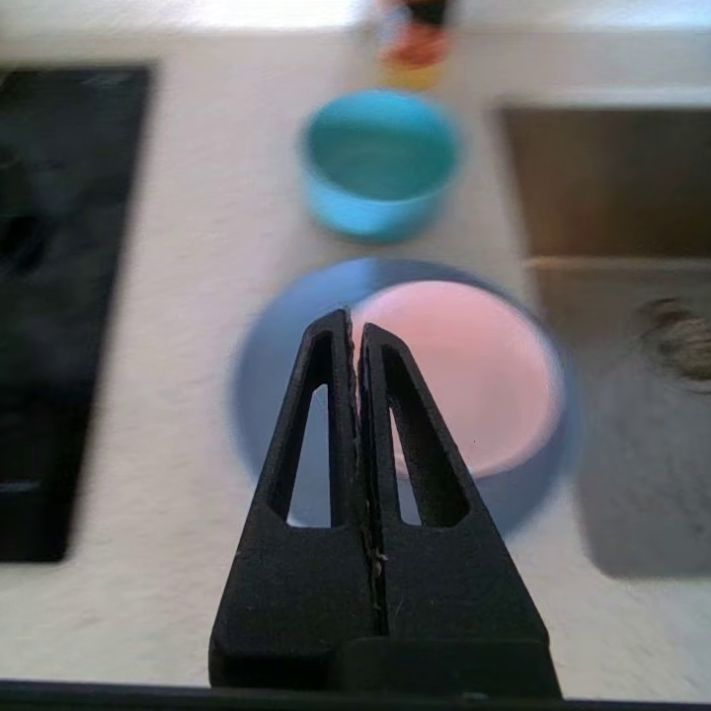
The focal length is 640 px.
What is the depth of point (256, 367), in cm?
38.9
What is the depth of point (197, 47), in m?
0.58
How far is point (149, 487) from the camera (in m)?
0.38
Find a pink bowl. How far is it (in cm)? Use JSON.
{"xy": [479, 347], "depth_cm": 38.5}
